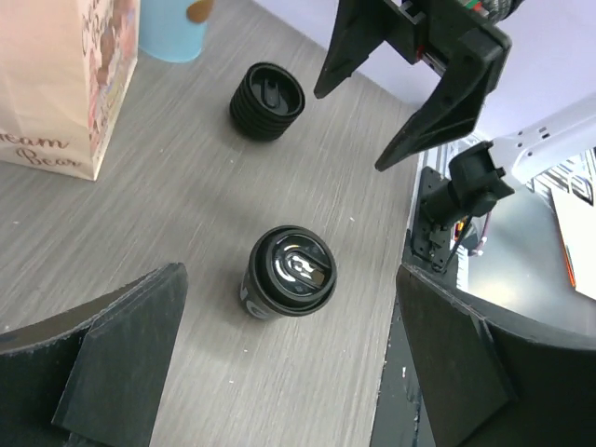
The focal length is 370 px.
The range from the camera to point [567, 320] is 26 inches.
Relative to the camera, point [523, 215] sits at a depth of 30 inches.
Point [331, 130] lies at roughly 25 inches from the camera.
In this image, the depth of point [510, 386] is roughly 3 inches.
The camera depth at point [154, 284] is 5 inches.
Of point [294, 55] and point [23, 80], the one in front from the camera's view is point [23, 80].
